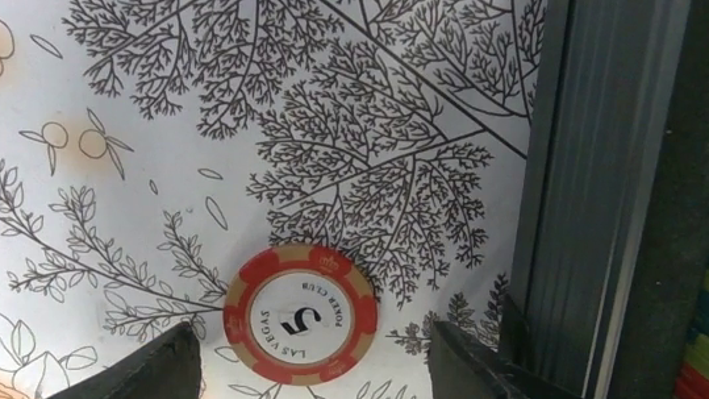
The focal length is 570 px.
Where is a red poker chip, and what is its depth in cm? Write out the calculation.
Pixel: (301, 304)
Opposite edges: (224, 314), (376, 314)
Span in the image = 376 - 224 = 152 px
Real span ≈ 4.0 cm
Distance from the camera = focal length · real span / span in the image = 570 · 4.0 / 152 = 15.0 cm
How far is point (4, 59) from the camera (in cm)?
12.8
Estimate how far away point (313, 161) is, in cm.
13.6
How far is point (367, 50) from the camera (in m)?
0.127
